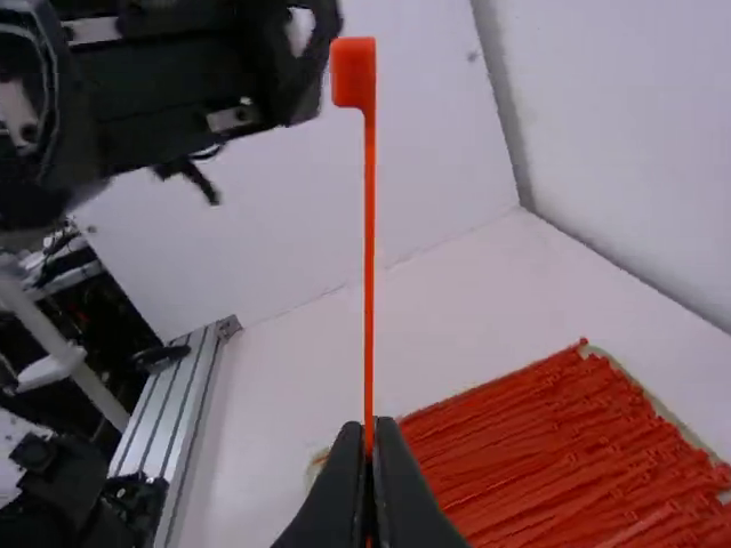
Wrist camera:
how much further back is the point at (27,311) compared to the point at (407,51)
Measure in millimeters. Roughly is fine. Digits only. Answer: 269
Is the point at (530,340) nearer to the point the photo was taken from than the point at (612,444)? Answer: no
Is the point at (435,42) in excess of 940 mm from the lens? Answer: no
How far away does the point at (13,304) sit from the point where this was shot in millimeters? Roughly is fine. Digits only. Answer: 999
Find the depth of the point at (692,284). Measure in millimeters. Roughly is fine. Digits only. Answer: 536
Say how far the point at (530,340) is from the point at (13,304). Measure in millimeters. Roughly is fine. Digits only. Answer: 1093
